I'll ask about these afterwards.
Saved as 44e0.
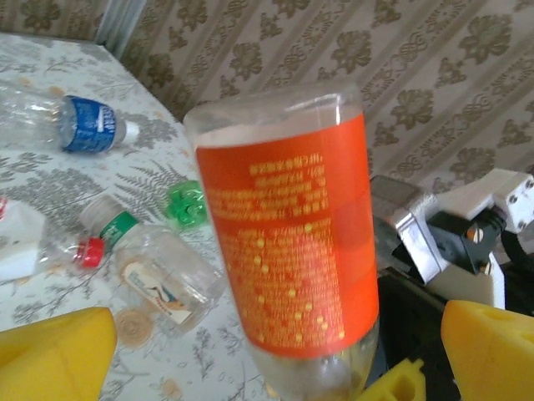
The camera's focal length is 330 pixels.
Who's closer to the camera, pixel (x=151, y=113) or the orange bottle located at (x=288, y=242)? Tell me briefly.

That's the orange bottle located at (x=288, y=242).

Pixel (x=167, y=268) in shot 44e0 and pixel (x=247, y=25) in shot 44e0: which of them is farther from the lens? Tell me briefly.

Pixel (x=247, y=25) in shot 44e0 lies farther out.

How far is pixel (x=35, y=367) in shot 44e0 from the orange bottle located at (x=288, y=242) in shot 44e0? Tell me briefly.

Just about 6.4 centimetres.

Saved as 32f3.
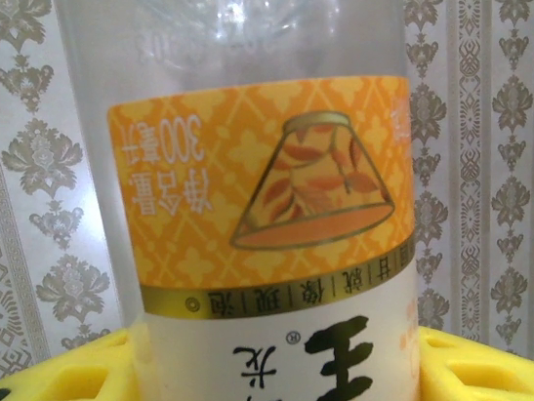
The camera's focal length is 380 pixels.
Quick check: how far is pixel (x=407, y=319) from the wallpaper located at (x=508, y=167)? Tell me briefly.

It comes to 55.2 centimetres.

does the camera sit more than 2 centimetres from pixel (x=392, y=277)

yes

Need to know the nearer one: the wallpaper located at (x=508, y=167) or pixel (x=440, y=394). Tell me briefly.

Closer: pixel (x=440, y=394)

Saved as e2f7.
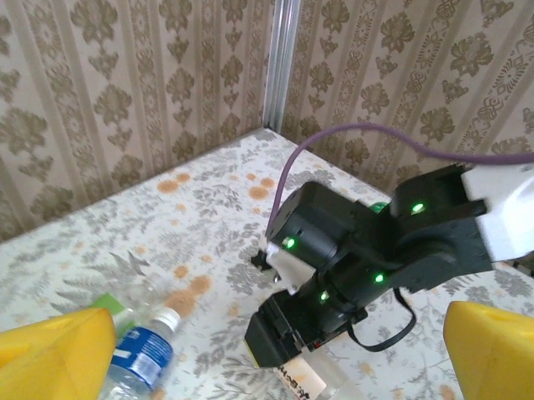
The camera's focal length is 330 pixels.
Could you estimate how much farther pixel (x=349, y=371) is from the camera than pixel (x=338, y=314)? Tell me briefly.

Something like 11.6 centimetres.

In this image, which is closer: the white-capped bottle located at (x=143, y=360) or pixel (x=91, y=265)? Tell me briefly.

The nearer one is the white-capped bottle located at (x=143, y=360).

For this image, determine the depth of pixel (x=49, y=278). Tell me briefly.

The camera is 47.4 centimetres from pixel (x=49, y=278).

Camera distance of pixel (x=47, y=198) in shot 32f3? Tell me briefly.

About 37.5 centimetres from the camera.

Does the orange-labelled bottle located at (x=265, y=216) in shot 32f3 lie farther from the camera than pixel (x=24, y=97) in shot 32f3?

no

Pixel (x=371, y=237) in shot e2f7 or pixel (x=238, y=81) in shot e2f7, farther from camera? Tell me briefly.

Pixel (x=238, y=81) in shot e2f7, by depth.

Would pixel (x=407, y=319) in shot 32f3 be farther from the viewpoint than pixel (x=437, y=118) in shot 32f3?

no

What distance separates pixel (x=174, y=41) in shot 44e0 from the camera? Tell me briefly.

About 64.0 centimetres from the camera.

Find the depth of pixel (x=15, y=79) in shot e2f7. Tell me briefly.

It's about 43.6 centimetres away.

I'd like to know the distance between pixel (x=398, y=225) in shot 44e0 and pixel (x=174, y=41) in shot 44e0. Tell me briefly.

Roughly 65.1 centimetres in a straight line.

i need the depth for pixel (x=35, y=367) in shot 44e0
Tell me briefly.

About 6.6 centimetres.

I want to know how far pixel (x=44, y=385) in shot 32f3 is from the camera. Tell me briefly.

6.3 centimetres.

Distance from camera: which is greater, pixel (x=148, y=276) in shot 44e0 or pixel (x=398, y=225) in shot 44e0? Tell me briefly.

Pixel (x=148, y=276) in shot 44e0 is the more distant one.

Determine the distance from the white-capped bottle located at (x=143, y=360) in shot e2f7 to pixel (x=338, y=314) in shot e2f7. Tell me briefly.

My estimate is 21.2 centimetres.

